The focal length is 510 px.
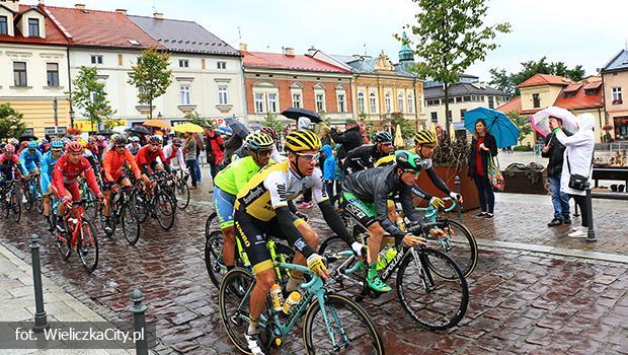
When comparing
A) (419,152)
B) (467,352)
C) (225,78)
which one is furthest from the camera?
(225,78)

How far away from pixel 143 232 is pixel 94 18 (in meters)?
42.4

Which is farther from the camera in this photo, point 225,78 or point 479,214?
point 225,78

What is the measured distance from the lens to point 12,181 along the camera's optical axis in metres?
14.6

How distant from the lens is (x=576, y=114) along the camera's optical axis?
5919 centimetres

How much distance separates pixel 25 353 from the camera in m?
5.06

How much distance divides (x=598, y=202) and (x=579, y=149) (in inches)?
161

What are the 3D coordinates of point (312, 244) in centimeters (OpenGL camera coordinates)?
(-1, -66, -500)

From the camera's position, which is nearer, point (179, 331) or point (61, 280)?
point (179, 331)

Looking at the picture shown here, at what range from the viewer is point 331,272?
5.55 metres

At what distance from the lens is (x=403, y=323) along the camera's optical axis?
5410 millimetres

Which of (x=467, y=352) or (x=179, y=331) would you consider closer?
(x=467, y=352)

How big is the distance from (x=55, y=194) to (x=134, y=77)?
28.0m

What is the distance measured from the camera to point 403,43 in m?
16.4

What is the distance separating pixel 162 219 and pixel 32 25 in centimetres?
3762

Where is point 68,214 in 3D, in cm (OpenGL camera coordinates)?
(-417, -63, -865)

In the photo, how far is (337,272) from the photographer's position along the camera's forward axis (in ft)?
18.1

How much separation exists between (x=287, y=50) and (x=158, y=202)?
171 ft

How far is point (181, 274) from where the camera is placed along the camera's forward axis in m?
7.80

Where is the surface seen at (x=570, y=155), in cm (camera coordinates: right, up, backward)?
(452, 38, -898)

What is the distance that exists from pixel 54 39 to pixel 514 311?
44.8m

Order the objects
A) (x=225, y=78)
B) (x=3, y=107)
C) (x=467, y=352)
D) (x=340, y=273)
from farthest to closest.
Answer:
(x=225, y=78)
(x=3, y=107)
(x=340, y=273)
(x=467, y=352)

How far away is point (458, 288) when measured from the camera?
16.4 feet
